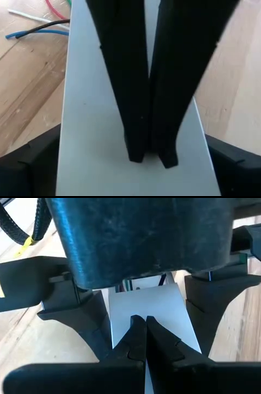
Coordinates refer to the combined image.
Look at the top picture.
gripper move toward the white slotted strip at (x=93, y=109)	Left: 0.6 inches, up: 1.0 inches and back: 1.0 inches
